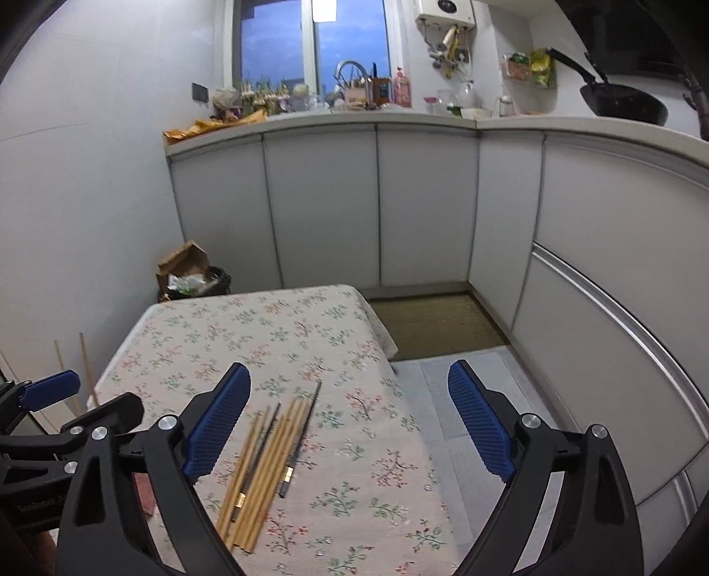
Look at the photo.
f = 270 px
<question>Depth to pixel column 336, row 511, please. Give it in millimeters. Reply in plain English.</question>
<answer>Pixel column 336, row 511 is at a depth of 233 mm.</answer>
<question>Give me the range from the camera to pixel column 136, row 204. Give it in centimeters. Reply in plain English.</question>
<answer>The estimated depth of pixel column 136, row 204 from the camera is 65.9 cm.</answer>
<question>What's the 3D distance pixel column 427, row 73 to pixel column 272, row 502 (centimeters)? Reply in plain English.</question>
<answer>The 3D distance between pixel column 427, row 73 and pixel column 272, row 502 comes to 180.5 cm.</answer>
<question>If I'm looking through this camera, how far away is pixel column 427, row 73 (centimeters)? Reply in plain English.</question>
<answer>The distance between the lens and pixel column 427, row 73 is 112.2 cm.</answer>
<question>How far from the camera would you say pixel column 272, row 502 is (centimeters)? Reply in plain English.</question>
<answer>Pixel column 272, row 502 appears at a camera distance of 24.2 cm.</answer>
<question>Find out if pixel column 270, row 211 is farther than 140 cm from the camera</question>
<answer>no</answer>
